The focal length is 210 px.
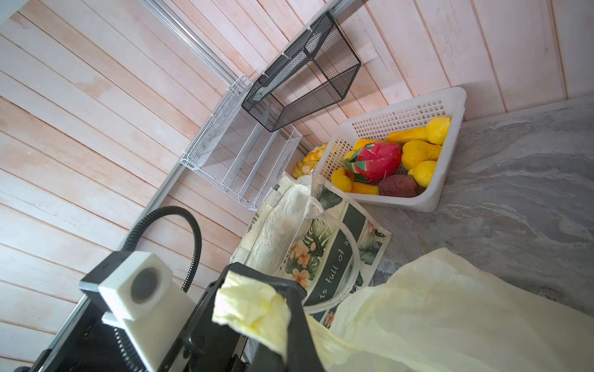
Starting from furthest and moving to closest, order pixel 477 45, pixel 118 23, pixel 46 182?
pixel 118 23 > pixel 46 182 > pixel 477 45

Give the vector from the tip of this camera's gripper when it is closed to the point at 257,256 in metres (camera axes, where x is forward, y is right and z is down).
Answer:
(0.367, -0.056, 0.104)

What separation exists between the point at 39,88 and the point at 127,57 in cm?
22.6

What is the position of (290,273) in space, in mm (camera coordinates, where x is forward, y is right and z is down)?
(371, 15, 152)

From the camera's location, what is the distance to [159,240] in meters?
0.67

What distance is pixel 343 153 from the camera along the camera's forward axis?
689 mm

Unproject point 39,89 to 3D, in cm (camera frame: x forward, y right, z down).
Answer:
(54.3, -63.7, -22.9)

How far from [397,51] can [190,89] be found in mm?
637

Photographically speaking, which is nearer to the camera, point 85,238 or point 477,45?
point 477,45

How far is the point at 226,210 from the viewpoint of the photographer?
783 mm

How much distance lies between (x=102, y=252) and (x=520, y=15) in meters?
1.04

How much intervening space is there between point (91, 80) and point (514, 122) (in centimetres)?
103.6

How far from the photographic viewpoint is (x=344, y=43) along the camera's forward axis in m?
0.51

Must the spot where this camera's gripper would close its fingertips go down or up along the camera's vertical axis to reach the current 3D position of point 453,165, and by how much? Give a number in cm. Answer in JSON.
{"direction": "up", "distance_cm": 8.6}

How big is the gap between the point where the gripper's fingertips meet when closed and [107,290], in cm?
10.8

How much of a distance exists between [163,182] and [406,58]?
2.395ft

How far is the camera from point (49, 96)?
553mm

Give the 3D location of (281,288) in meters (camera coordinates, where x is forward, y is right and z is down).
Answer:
(0.162, -0.001, 0.077)

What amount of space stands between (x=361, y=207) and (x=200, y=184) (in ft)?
1.80

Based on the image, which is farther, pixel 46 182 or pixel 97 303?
pixel 46 182

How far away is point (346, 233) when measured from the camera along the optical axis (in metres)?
0.38

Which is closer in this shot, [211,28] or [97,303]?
[97,303]

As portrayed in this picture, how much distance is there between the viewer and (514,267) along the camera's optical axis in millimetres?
308

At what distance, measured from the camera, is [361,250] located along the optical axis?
0.45m

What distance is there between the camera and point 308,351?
6.1cm

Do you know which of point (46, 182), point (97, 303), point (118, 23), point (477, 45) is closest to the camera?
point (97, 303)

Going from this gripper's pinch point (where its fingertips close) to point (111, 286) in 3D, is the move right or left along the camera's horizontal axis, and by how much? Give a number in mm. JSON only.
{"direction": "left", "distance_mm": 101}
